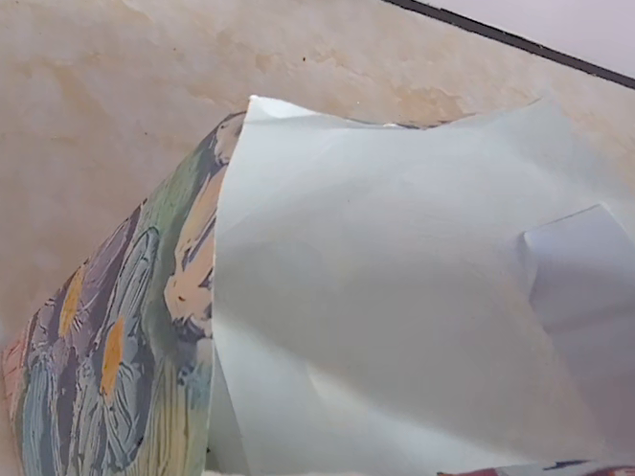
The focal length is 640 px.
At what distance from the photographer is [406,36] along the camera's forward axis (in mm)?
672

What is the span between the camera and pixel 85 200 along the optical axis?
40.9 centimetres

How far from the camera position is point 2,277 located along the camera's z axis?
0.358m

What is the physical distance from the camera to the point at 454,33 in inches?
28.25

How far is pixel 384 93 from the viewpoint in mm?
619

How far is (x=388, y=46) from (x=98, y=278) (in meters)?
0.546

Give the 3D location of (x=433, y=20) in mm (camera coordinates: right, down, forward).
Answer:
(107, -207, 707)

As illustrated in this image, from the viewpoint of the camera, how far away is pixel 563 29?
0.832 meters

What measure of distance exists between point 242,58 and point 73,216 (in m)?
0.212

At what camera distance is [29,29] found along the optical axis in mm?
431

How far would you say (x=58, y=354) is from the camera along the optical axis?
16.4 centimetres

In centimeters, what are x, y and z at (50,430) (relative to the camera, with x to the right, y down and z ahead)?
(-6.9, 4.7, 15.6)

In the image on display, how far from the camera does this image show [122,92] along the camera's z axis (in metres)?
0.458

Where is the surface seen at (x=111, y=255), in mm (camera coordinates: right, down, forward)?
(-48, 4, 145)
